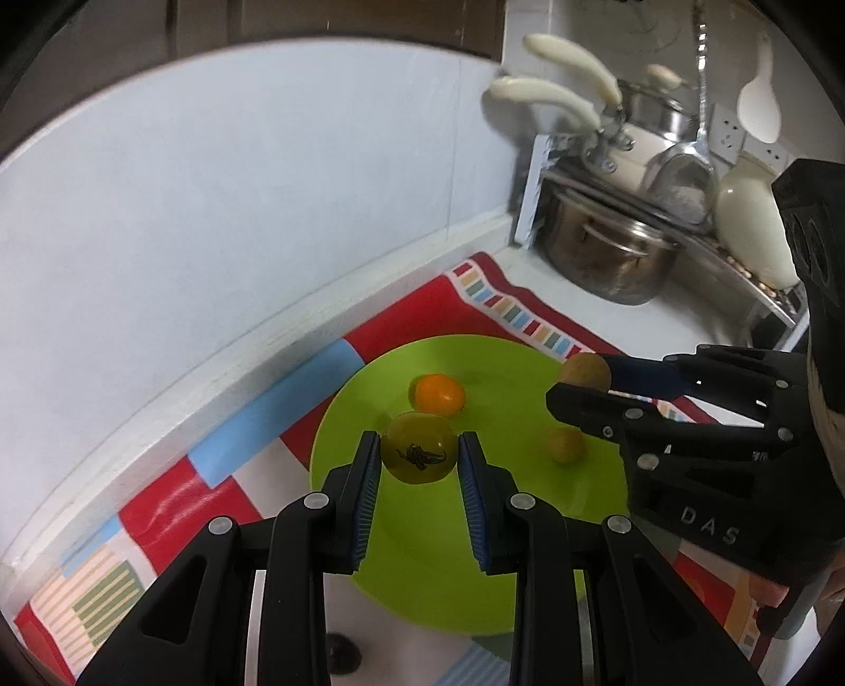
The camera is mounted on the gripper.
Of the yellow-green tomato-like fruit located at (420, 447) or the small tan fruit located at (565, 444), which one would someone be wrong to call the one on the left in this photo?
A) the yellow-green tomato-like fruit
B) the small tan fruit
B
Sweeping across the image from its left edge, which of the yellow-green tomato-like fruit located at (420, 447) or the small tan fruit located at (565, 444) would the gripper draw level with first?
A) the yellow-green tomato-like fruit
B) the small tan fruit
A
If the robot was trying to centre the steel pot located at (608, 254), did its aim overshoot to the left?
A) no
B) yes
B
